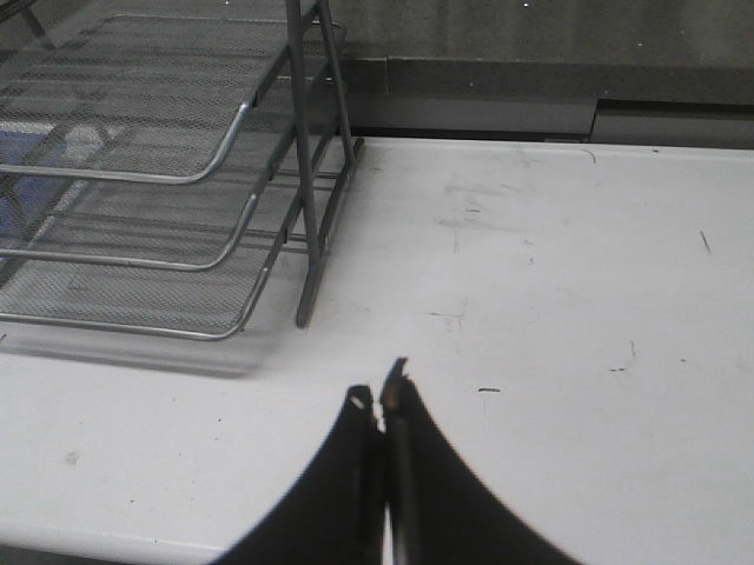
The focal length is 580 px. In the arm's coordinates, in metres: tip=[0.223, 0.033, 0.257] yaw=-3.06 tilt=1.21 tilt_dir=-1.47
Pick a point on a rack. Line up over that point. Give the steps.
Rack: at (166, 138)
Going straight down, the gripper lands: below the picture
Error right in the picture ≈ -0.145 m
Error up in the picture ≈ 0.280 m
Picture right, in the arm's axes = (cos(yaw), sin(yaw)) = (cos(-3.06), sin(-3.06)) = (-0.997, -0.082)
Picture up, in the arm's axes = (-sin(yaw), cos(yaw)) = (0.082, -0.997)
Move = error right · picture right + error up · picture up = -0.145 · (-0.997, -0.082) + 0.280 · (0.082, -0.997) = (0.168, -0.267) m
Goal = tip + move = (0.223, 0.033) + (0.168, -0.267) = (0.391, -0.234) m
Length of the move = √(0.168² + (-0.267)²) = 0.315 m
Lined up already (within 0.02 m)? 0.315 ≥ 0.02, so no
